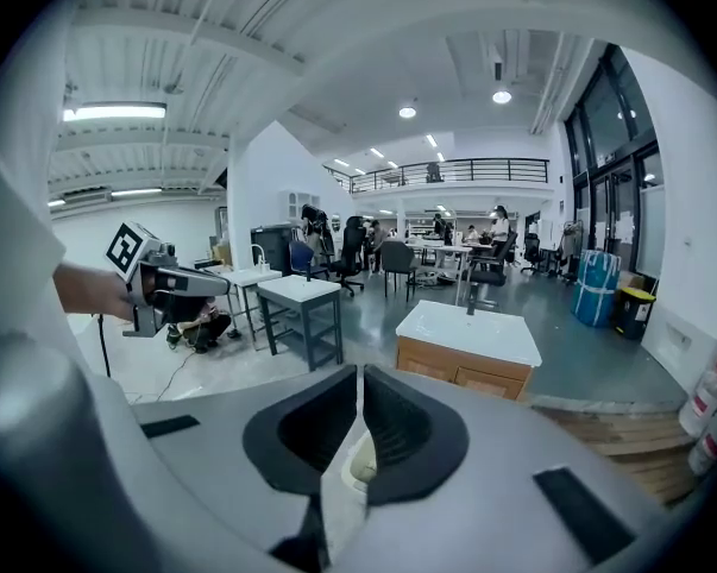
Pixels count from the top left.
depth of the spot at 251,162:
2.72 meters
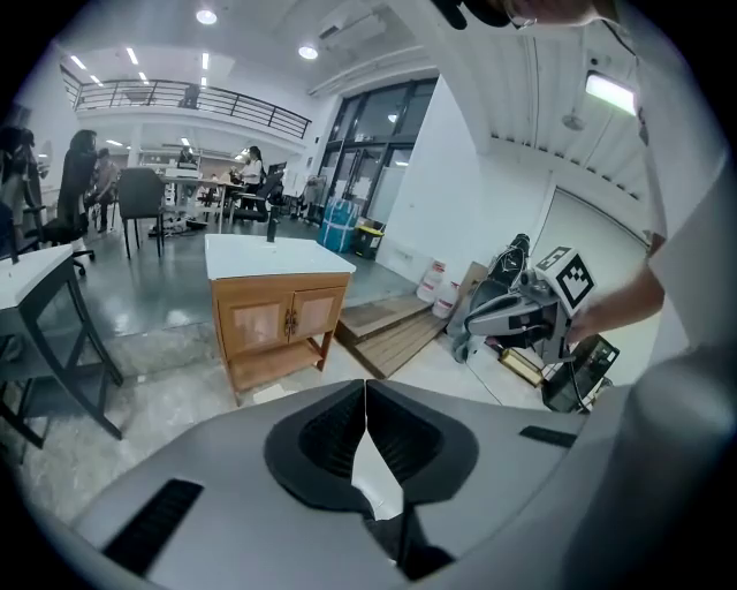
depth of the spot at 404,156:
3.07 meters
